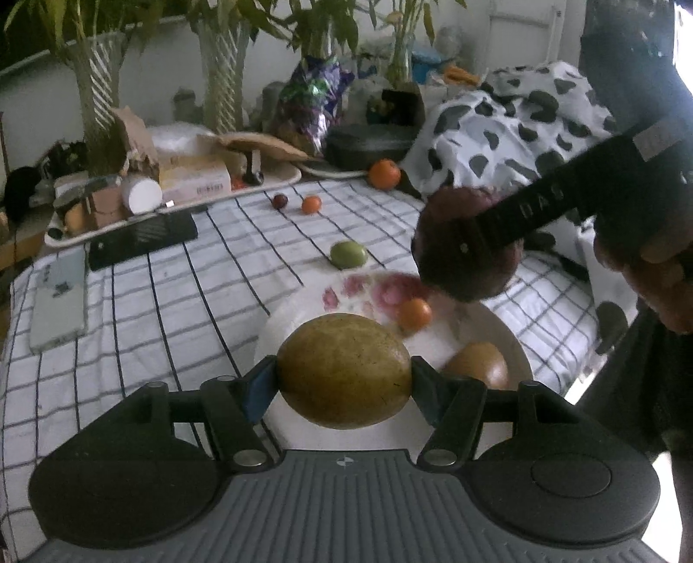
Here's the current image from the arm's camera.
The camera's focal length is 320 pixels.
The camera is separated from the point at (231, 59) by 42.5 centimetres.
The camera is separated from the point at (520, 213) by 11.0 centimetres.
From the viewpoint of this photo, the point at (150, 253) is 32.2 centimetres away.
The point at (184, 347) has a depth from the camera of 23.3 centimetres.
